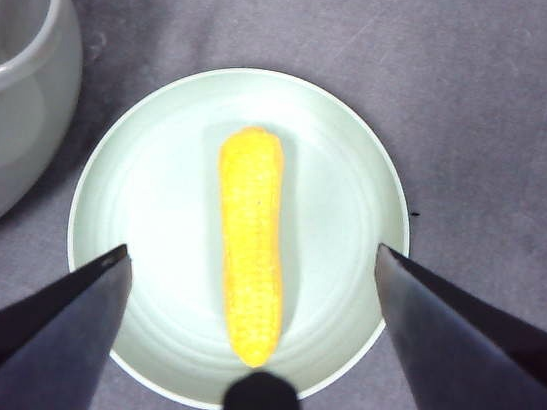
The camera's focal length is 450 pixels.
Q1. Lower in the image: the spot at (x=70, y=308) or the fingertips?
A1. The spot at (x=70, y=308)

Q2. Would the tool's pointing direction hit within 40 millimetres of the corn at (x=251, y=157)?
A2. Yep

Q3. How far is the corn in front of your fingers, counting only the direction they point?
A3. 133 millimetres

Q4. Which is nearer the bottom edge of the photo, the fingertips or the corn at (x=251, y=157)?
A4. The fingertips

